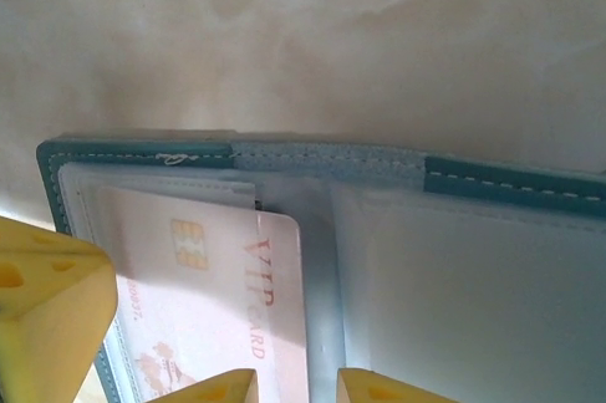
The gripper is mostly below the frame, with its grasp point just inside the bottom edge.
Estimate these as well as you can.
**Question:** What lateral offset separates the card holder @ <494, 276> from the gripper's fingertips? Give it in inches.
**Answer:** Right 1.5 inches.

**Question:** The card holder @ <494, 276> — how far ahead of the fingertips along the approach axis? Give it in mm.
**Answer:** 8 millimeters.

